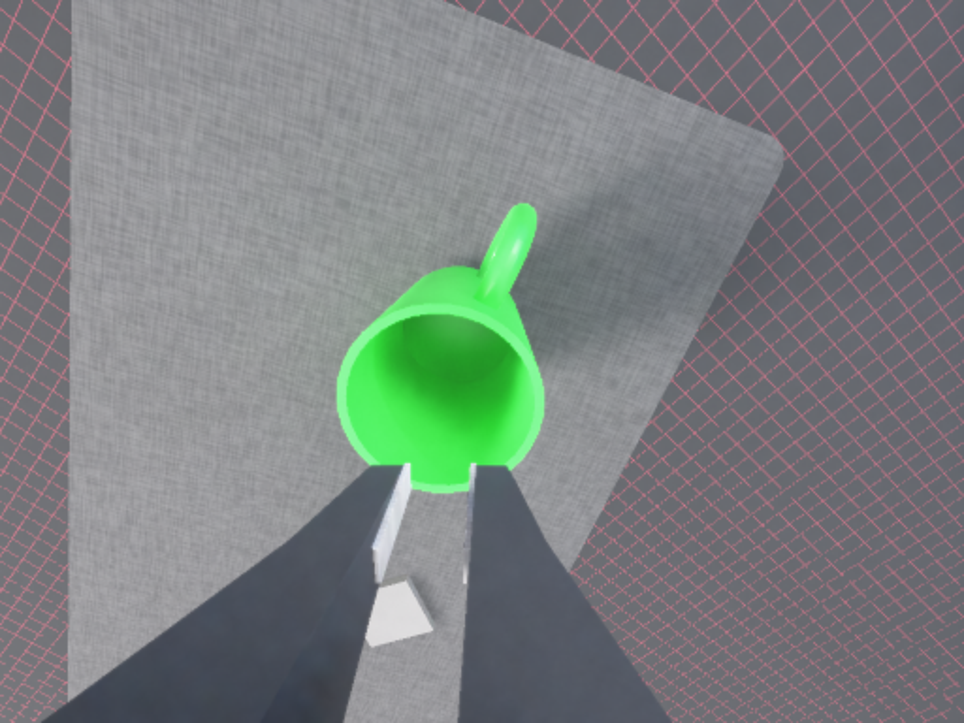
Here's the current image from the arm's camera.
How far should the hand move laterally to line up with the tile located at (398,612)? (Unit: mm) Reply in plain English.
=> Seen from the wrist camera, the tile located at (398,612) is offset from the fingertips by 53 mm left.
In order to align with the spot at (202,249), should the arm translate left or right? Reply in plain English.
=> Relative to my fingers, the spot at (202,249) is on my left.
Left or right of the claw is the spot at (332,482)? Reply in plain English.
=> The spot at (332,482) is positioned to the gripper's left.
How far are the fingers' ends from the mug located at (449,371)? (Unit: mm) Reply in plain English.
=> Right now, the mug located at (449,371) is 147 mm from the gripper tips.
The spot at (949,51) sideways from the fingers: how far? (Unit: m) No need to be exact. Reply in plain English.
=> The left/right displacement of the spot at (949,51) relative to the tool tip is 0.22 m right.
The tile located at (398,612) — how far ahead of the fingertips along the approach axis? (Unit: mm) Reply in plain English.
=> To be level with the tile located at (398,612), the gripper must still advance 156 mm.
